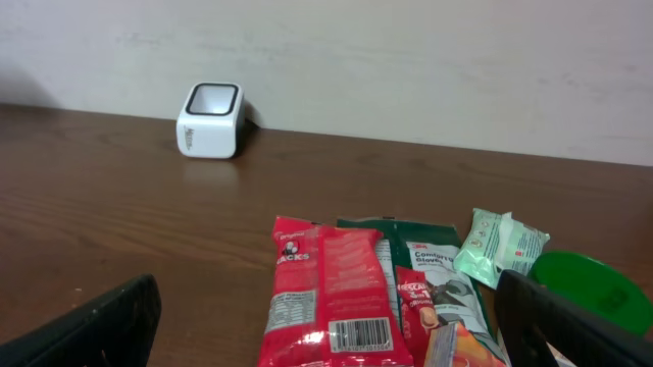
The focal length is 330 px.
Is the pale green wipes pack seen at (x=501, y=245) located on the left relative to the gripper in this image?
Answer: Nope
Give the horizontal offset in the image from the fingertips to the white barcode scanner.
Answer: Just about 17.0 centimetres left.
What is the separation between the fingertips and the dark green glove pack seen at (x=441, y=266)?
Answer: Approximately 26.2 centimetres.
Which one's closer to my fingers, the red sachet or the red snack bag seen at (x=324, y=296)?
Answer: The red snack bag.
How far ahead, along the approach direction, is the green-lidded bottle from the gripper fingers?
Answer: Estimated 10.2 centimetres.
What lateral correction lines the TCP up with the green-lidded bottle?
Answer: Should be 17.6 centimetres right.
